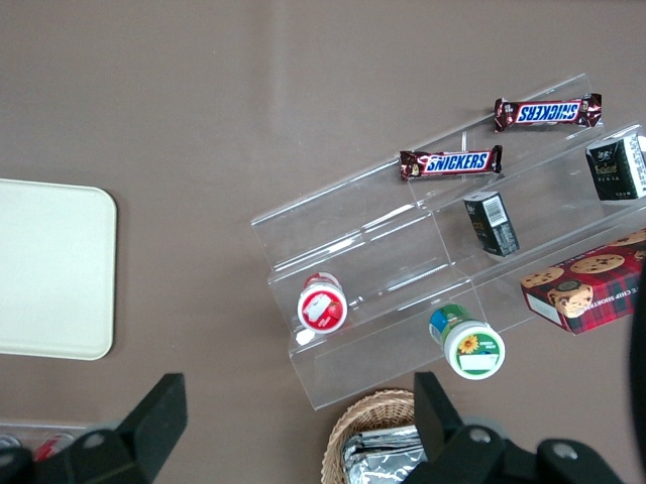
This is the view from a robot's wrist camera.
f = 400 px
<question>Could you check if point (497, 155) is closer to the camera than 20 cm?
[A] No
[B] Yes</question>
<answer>A</answer>
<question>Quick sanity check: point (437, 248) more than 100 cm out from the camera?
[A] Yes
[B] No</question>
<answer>B</answer>
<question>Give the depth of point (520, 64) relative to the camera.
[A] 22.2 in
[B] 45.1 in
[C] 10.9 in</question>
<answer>A</answer>
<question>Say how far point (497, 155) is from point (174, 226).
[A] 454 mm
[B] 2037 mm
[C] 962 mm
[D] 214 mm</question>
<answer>A</answer>
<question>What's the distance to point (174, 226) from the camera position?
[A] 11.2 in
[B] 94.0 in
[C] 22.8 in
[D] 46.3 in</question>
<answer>C</answer>
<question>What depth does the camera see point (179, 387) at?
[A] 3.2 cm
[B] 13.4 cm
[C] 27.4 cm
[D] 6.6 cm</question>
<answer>B</answer>
